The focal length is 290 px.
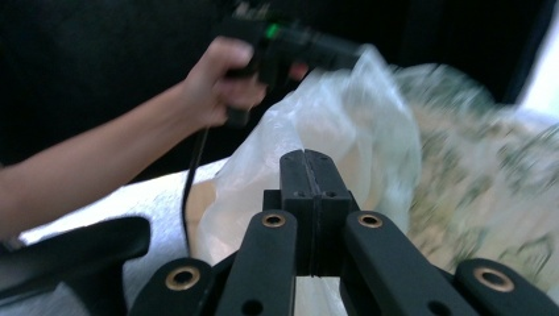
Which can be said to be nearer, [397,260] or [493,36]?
[397,260]

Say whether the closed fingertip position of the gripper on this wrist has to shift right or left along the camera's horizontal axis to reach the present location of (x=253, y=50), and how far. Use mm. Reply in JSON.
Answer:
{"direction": "left", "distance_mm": 33}

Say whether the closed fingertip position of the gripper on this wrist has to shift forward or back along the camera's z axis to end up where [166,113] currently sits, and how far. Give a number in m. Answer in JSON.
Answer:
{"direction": "forward", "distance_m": 0.236}

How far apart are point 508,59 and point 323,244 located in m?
1.616

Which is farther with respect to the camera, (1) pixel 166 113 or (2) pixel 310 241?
(1) pixel 166 113

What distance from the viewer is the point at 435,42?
1.381m

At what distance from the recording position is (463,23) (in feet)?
4.215

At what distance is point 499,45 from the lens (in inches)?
49.45

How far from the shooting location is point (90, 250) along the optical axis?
1.401 feet

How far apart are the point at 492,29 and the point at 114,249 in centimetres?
159.8

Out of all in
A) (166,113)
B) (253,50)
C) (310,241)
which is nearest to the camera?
(310,241)

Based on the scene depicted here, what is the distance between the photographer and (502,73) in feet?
4.253

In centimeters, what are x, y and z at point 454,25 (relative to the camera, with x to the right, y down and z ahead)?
(80.5, -60.8, 130.7)

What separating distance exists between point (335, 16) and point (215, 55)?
43.23 inches

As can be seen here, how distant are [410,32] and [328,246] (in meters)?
1.605

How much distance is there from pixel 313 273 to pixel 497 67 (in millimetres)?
1629

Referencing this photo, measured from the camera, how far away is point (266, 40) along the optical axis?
273 millimetres

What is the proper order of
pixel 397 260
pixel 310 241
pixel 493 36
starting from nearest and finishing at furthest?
pixel 397 260 < pixel 310 241 < pixel 493 36

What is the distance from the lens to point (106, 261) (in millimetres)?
424

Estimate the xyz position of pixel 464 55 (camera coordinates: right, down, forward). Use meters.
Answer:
(0.879, -0.482, 1.346)

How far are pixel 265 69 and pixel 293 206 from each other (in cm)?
22.8

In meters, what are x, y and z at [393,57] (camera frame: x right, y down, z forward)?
(0.600, -0.527, 1.495)

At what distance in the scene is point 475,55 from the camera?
1.323 metres

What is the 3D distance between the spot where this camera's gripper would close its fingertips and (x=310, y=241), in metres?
0.033

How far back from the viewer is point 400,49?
57.90 inches

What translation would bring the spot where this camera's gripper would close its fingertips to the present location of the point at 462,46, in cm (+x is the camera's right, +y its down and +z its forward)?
(85.1, -52.8, 122.2)

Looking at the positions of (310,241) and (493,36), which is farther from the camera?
(493,36)
